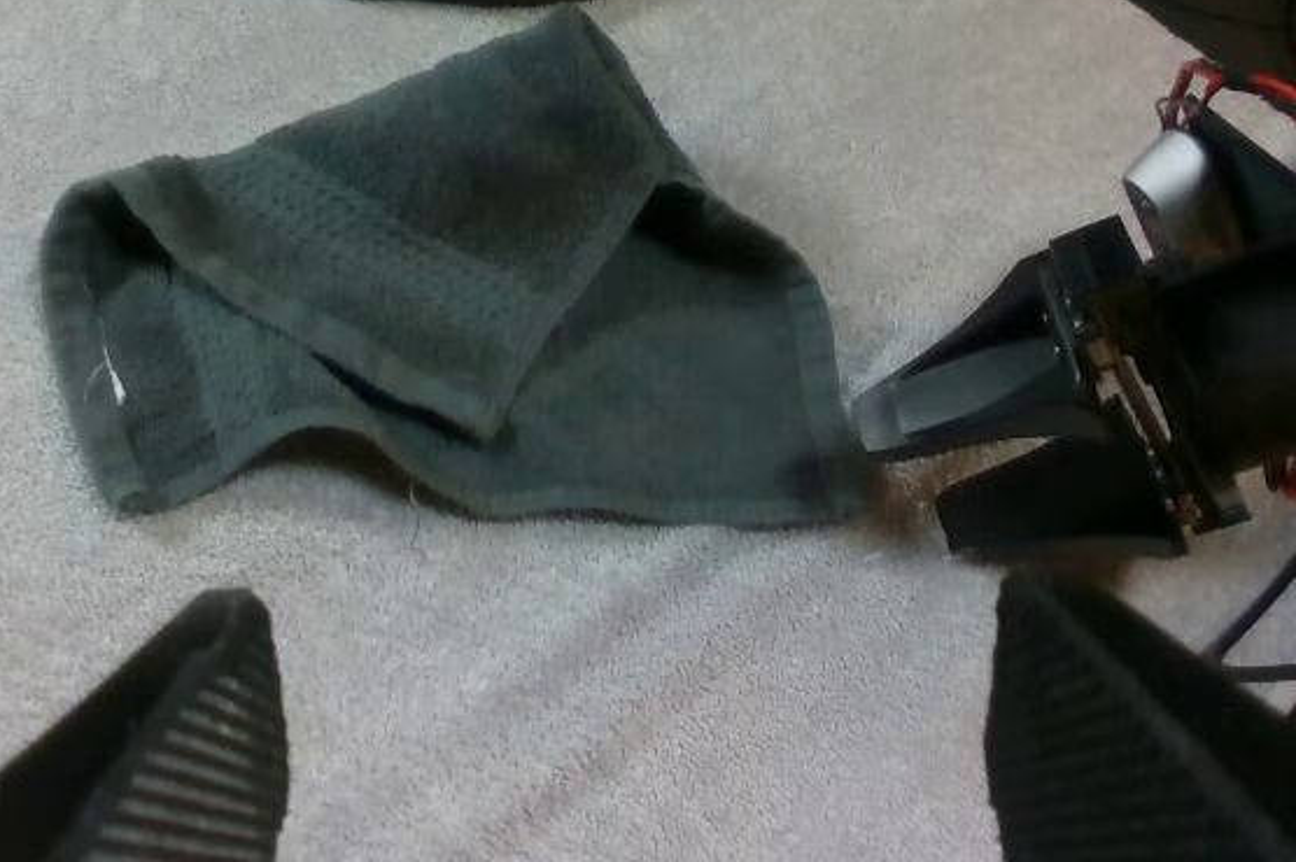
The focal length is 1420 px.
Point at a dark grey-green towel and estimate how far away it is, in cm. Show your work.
Position in the image: (474, 269)
Endpoints: (42, 254), (807, 269)
Apparent size = √((807 - 42)² + (269 - 254)²) = 765 px
Physical size ≈ 27.0 cm
Distance from the camera = focal length × physical size / apparent size = 1420 × 27.0 / 765 = 50.1 cm
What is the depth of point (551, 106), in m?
0.494
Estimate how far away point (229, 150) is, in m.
0.525
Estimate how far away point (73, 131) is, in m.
0.517
